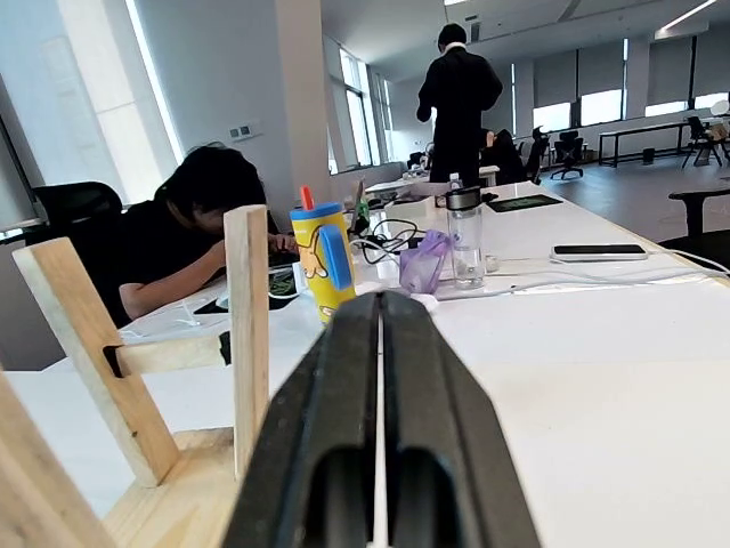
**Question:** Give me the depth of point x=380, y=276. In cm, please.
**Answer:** 83.0

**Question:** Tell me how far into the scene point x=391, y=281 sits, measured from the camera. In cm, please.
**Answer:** 78.3

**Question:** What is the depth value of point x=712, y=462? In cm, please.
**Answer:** 25.8

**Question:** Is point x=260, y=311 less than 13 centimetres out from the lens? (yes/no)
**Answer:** no

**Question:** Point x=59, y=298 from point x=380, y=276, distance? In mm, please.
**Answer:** 644

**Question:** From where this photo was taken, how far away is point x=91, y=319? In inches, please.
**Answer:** 9.9

